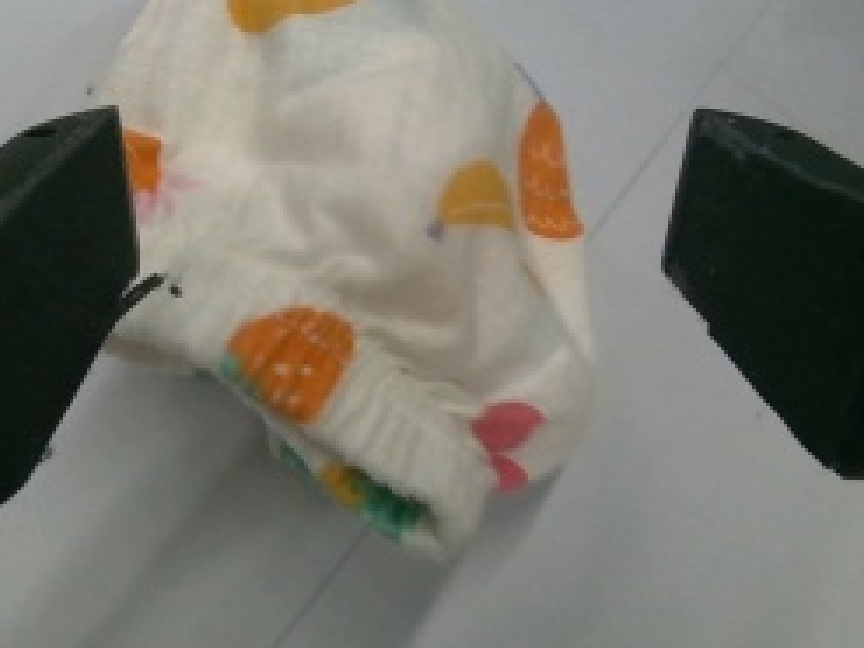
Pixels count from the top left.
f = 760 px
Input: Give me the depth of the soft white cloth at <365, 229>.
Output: About 0.120 m
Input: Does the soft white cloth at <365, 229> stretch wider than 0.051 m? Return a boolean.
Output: True
